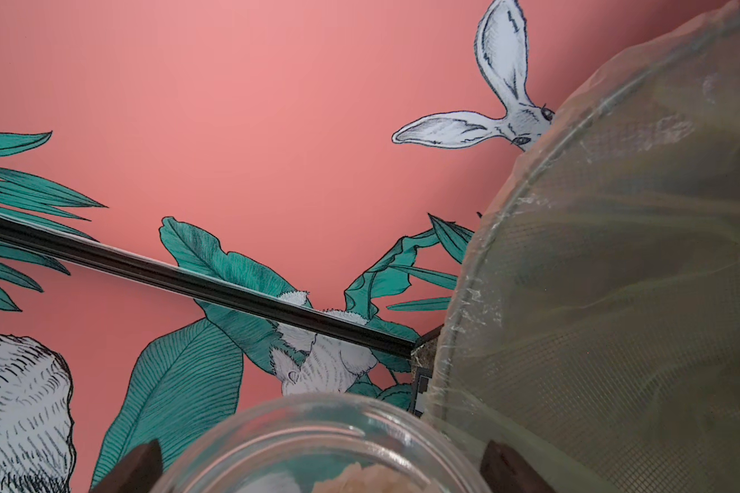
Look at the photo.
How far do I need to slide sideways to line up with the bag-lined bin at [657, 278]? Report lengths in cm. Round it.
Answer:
19 cm right
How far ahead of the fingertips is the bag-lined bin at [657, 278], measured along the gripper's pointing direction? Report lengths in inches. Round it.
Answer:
5 in
